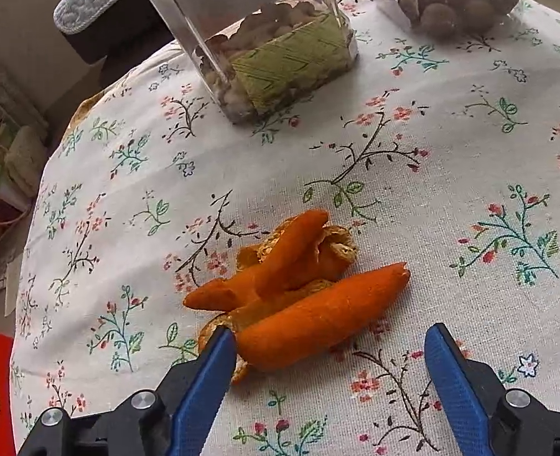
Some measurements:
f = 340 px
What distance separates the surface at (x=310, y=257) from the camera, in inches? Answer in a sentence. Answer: In camera coordinates, the surface at (x=310, y=257) has a depth of 4.9 inches.
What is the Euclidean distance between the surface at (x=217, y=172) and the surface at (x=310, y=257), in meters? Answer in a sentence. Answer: The segment joining the surface at (x=217, y=172) and the surface at (x=310, y=257) has a length of 0.089 meters.
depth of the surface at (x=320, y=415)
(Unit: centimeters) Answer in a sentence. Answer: The surface at (x=320, y=415) sits 11.5 centimeters from the camera.
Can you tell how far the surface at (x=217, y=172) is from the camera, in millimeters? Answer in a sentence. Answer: Looking through the camera, the surface at (x=217, y=172) is about 188 millimeters away.
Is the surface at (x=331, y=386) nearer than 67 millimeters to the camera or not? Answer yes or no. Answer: No.
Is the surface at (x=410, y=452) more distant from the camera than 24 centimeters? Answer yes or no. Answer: No.
